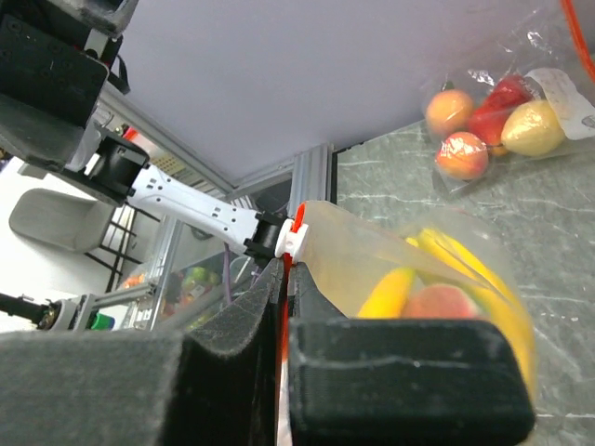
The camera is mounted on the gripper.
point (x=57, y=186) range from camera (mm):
2550
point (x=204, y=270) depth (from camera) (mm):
940
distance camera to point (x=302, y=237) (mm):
146
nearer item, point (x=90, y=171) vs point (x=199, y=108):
point (x=90, y=171)
